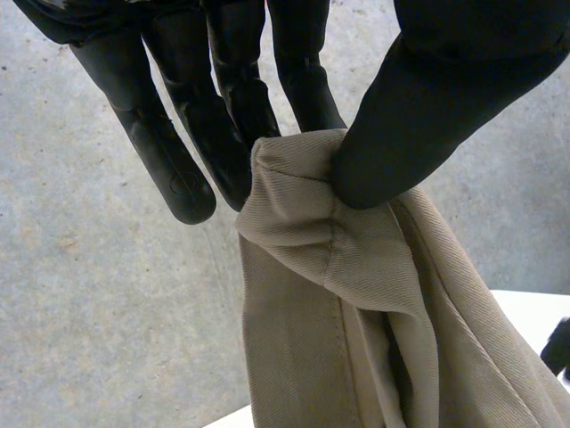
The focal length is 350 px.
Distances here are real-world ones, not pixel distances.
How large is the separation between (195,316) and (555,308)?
2.354 ft

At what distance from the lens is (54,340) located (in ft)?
1.969

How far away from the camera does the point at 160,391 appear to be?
646 mm

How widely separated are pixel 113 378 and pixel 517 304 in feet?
2.779

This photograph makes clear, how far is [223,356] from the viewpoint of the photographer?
69.3 cm

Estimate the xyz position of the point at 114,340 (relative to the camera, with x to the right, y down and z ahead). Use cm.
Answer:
(-31.2, 22.4, 63.1)

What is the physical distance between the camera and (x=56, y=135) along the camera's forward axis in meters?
0.638

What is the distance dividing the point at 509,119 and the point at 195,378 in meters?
1.124

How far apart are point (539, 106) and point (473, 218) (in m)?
0.484

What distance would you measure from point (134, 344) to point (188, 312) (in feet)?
0.360

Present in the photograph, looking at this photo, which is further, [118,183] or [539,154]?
[539,154]

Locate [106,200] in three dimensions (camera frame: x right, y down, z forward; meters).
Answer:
(-0.337, -0.032, 0.654)

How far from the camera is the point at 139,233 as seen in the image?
668 millimetres

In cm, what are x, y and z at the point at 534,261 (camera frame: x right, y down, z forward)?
(74.0, 13.3, 103.0)

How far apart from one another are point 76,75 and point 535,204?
1.253 m

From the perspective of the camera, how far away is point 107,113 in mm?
673

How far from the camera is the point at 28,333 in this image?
58.9 centimetres

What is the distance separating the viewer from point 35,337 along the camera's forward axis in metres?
0.591

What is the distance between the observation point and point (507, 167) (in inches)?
40.72

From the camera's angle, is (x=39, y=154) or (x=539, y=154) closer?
(x=39, y=154)
